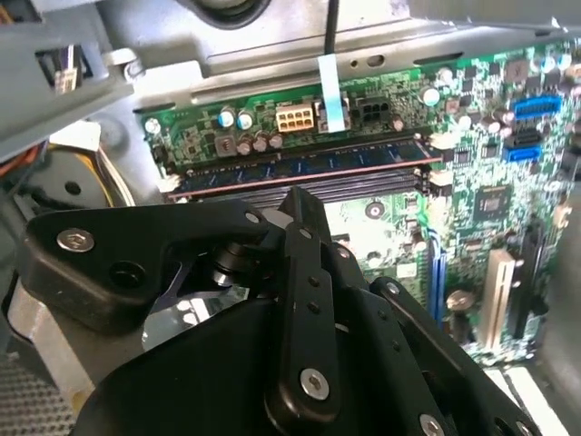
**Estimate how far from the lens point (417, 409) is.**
66 millimetres

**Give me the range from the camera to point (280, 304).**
82 millimetres

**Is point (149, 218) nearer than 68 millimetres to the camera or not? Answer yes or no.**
No

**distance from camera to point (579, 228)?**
218 millimetres

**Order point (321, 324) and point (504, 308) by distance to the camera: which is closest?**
Point (321, 324)

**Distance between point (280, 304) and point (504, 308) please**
224 millimetres

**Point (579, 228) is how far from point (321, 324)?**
222 millimetres

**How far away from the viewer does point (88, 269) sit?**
65 millimetres

